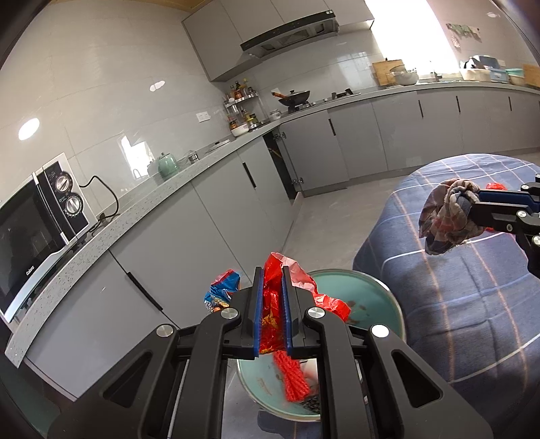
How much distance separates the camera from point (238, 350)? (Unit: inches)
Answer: Its depth is about 2.5in.
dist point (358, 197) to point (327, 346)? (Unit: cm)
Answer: ~172.2cm
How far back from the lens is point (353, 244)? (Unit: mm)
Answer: Maybe 1200mm.
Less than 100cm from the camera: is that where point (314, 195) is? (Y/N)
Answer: N
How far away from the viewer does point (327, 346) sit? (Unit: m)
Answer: I'd say 0.057m.
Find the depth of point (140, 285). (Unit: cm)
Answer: Looks like 46.0cm.
